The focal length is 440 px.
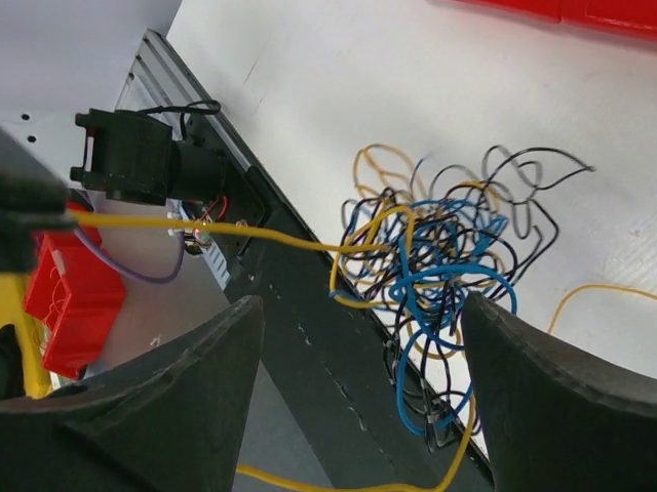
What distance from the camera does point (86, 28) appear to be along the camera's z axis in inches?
25.74

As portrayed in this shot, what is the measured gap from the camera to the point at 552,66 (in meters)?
0.283

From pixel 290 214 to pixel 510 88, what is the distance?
238 mm

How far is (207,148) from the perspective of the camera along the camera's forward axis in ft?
1.777

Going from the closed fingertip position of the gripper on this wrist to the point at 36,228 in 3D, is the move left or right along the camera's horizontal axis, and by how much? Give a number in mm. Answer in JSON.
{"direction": "left", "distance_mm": 51}

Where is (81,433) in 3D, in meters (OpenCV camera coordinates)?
(-0.031, 0.023, 0.057)

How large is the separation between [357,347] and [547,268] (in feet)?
0.569

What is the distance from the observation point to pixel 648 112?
0.804 feet

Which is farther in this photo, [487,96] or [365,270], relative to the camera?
[365,270]

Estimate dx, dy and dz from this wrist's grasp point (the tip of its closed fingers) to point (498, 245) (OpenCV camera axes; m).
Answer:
(0.108, -0.019, 0.153)

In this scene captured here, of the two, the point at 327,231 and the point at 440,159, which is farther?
the point at 327,231

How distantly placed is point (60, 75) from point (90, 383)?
29.76 inches

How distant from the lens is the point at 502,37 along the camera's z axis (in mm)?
307

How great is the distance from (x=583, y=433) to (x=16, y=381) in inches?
108.31

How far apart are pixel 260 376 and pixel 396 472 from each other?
0.574 feet

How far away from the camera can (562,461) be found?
0.072 meters

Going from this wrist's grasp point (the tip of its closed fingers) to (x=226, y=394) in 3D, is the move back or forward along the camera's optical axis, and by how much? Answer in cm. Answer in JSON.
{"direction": "back", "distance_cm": 3.7}

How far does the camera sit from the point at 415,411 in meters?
0.341

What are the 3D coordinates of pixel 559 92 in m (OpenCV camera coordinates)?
(0.153, -0.102, 0.279)

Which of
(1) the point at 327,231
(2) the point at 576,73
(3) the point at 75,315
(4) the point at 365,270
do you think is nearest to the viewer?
(2) the point at 576,73

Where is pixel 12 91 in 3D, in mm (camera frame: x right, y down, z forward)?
(-458, -225, 682)

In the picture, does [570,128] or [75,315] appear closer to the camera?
[570,128]

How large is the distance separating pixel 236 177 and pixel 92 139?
140mm

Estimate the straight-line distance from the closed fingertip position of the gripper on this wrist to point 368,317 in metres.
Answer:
0.234

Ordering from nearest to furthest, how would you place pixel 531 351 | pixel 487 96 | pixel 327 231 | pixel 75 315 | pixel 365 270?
pixel 531 351
pixel 487 96
pixel 365 270
pixel 327 231
pixel 75 315

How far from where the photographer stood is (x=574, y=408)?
2.64 inches

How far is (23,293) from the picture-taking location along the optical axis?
7.799 ft
